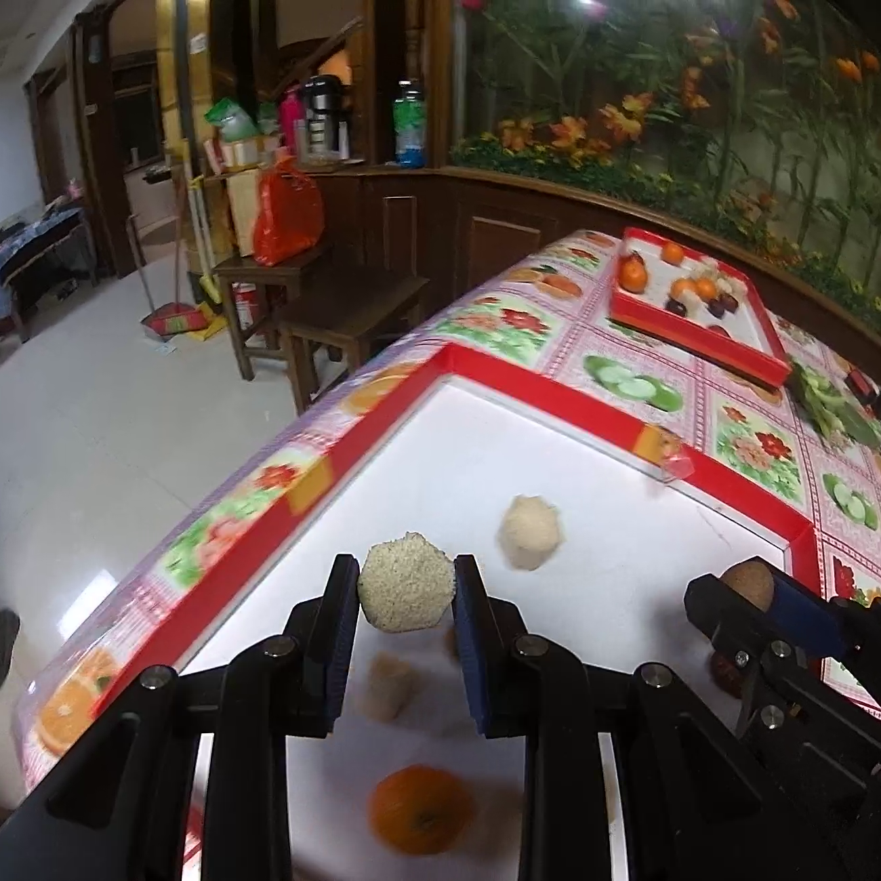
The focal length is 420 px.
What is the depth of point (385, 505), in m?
0.195
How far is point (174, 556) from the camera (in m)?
0.174
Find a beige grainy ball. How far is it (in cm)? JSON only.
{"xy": [531, 537], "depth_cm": 16.3}
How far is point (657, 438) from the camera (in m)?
0.198
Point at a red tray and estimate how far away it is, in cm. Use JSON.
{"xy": [753, 353], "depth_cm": 27.7}
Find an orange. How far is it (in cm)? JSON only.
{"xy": [418, 808], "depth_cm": 8.8}
